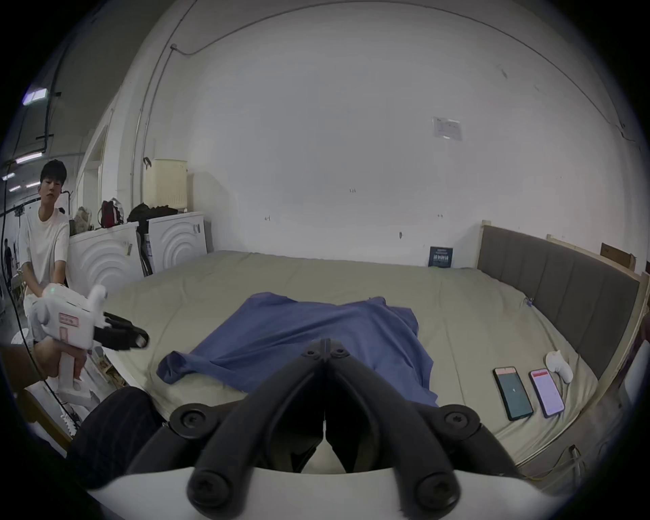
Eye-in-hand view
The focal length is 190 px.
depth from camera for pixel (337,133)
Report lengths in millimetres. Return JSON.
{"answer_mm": 1140}

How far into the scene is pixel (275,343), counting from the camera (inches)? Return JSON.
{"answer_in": 17.8}

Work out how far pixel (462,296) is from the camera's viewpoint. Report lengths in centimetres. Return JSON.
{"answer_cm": 67.3}

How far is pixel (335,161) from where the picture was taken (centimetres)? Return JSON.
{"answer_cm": 119.8}

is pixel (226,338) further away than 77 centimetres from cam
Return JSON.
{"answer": false}

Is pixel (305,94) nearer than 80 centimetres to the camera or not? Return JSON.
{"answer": false}

